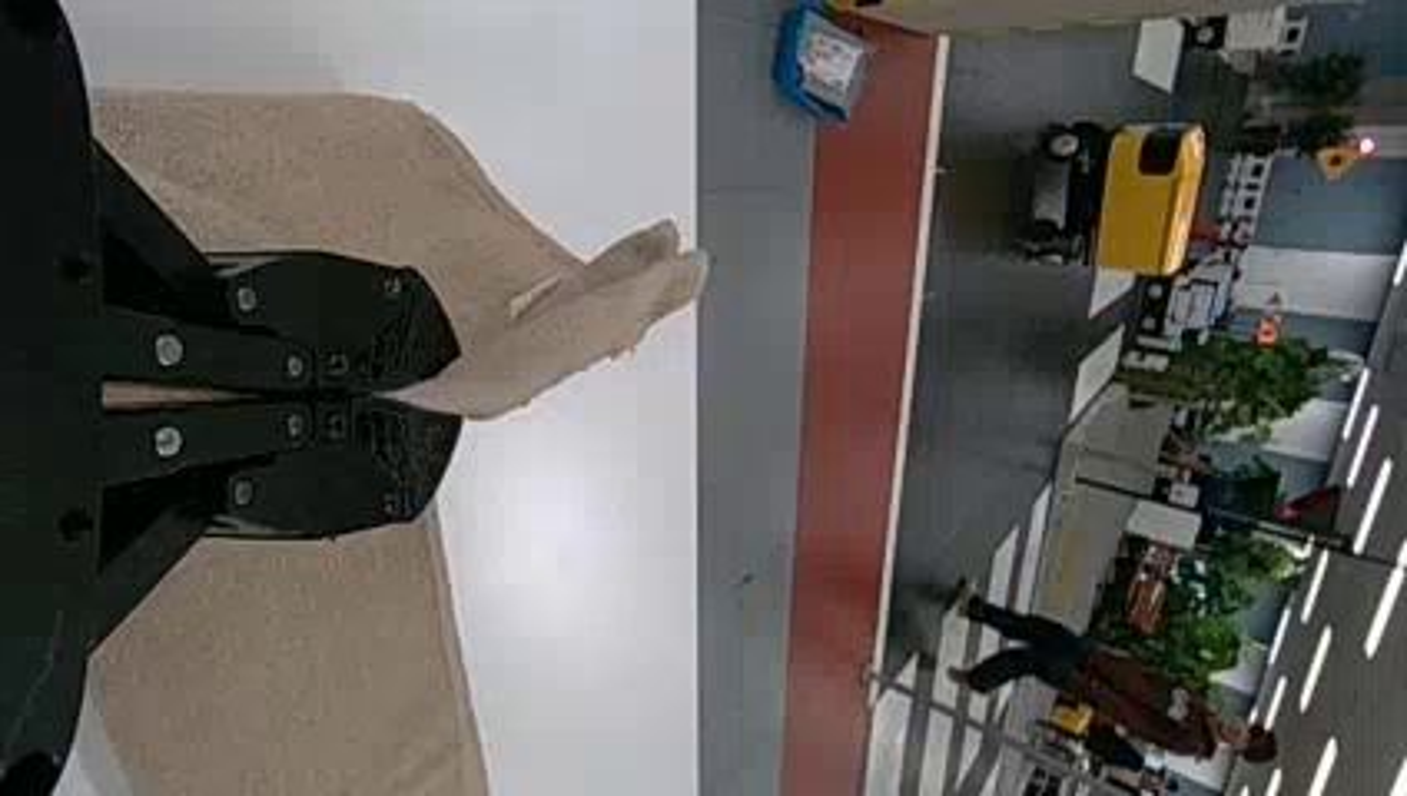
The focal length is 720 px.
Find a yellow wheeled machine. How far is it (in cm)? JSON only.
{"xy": [1116, 190], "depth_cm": 374.0}
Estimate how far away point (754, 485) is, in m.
2.28
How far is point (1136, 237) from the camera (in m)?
3.75
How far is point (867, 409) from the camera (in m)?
2.81
